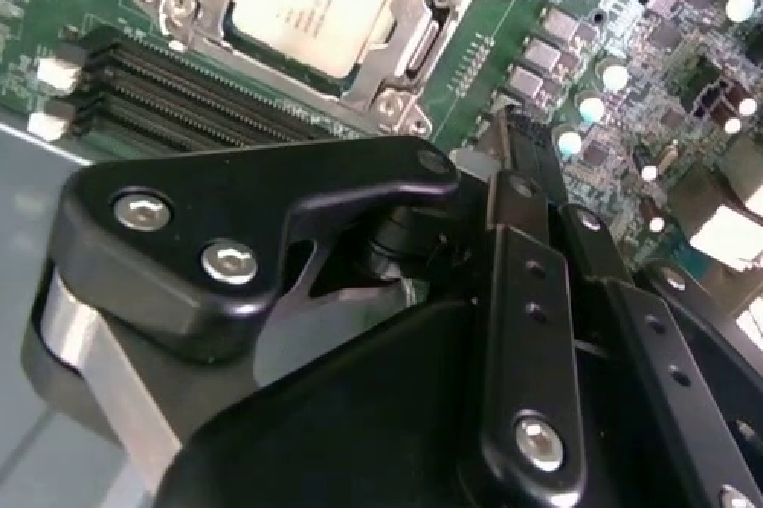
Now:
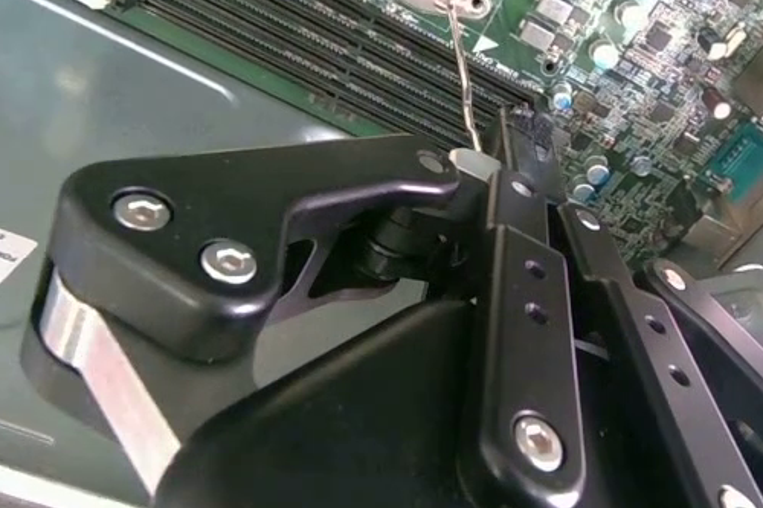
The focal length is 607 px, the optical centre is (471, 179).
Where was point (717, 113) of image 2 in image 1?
[652, 226]
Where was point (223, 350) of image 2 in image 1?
on the gripper
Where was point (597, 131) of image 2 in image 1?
hidden
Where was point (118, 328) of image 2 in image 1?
on the gripper
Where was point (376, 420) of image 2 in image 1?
on the gripper
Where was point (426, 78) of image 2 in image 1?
hidden
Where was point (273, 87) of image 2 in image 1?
hidden
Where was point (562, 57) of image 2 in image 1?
hidden
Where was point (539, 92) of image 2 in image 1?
hidden
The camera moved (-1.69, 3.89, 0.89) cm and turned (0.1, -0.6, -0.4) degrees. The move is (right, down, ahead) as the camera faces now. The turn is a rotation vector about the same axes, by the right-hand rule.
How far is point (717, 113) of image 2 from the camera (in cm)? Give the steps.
Same point in image 1: (652, 226)
Lens distortion: small
Without the rotation = (652, 226) rotated by (-0.1, 0.6, 0.4) degrees = (659, 229)
Shift in y = 229 − 113 = 116 px
Pixels from centre = 229 − 179 = 50 px
Depth = (focal length × move down − pixels from centre × move ahead) / shift = (607 × 3.89 − 50 × 0.89) / 116 = (2361.23 − 44.5) / 116 = 2316.73 / 116 = 20.0 cm
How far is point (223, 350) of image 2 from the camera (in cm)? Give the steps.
Same point in image 1: it moves with the camera, so can't triangulate
Depth by eye ≈ 7.1 cm
